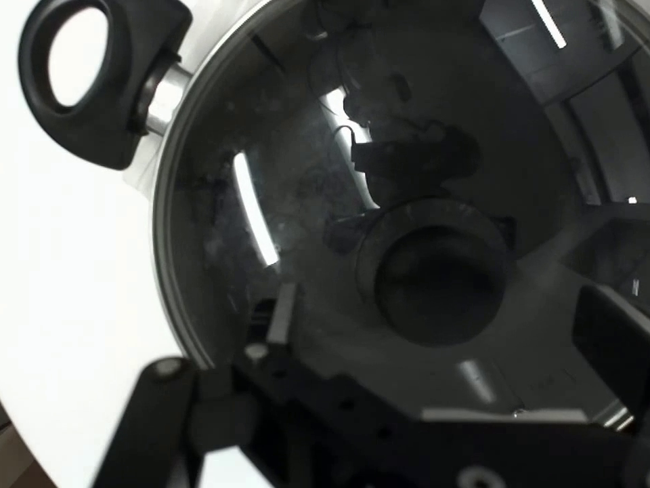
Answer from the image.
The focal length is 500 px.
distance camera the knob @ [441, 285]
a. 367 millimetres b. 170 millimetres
b
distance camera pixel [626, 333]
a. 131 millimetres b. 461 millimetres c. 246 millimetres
a
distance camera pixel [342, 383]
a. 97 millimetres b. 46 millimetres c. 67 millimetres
a
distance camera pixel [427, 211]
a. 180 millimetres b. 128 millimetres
a
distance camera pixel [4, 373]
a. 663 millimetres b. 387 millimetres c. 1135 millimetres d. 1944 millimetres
b
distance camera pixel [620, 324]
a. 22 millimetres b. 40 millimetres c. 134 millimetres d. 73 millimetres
c
